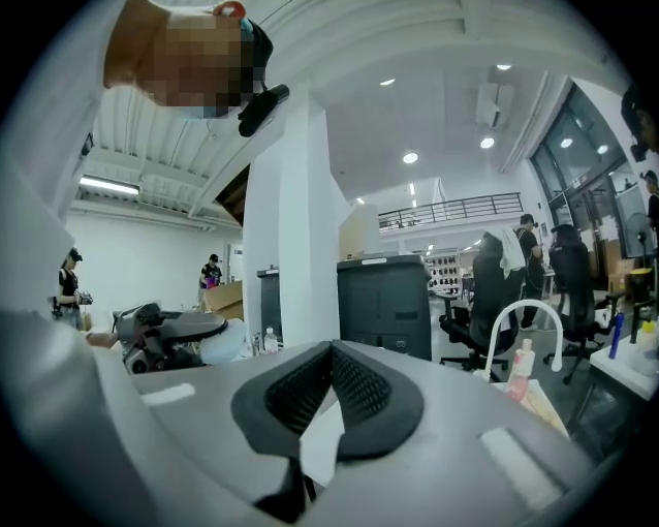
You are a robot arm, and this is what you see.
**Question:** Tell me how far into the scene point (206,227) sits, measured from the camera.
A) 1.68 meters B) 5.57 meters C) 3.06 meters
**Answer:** C

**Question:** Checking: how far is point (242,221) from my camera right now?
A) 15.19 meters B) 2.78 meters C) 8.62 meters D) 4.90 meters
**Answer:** B

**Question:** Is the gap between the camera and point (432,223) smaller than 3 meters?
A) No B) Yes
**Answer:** A

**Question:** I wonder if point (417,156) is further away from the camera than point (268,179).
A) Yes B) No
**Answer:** A

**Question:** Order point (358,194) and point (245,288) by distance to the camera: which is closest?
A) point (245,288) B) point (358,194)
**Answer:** A

